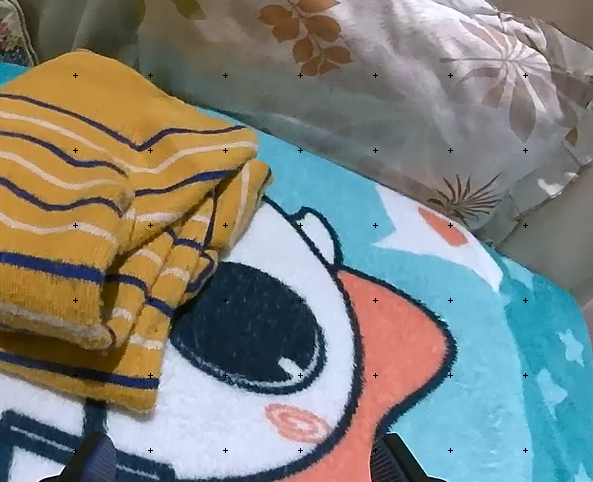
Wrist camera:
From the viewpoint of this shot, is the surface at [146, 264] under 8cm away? No
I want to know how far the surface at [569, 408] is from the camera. From the viewpoint of this photo, the surface at [569, 408] is 32.4cm away.
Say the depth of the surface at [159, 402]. The distance from the camera to the surface at [159, 402] is 19.1cm.
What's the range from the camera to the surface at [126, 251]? The camera is separated from the surface at [126, 251] by 18.8cm.
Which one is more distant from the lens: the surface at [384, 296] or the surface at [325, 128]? In this photo, of the surface at [384, 296] and the surface at [325, 128], the more distant one is the surface at [325, 128].
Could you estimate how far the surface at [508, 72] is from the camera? From where the picture was taken, the surface at [508, 72] is about 30.3cm away.
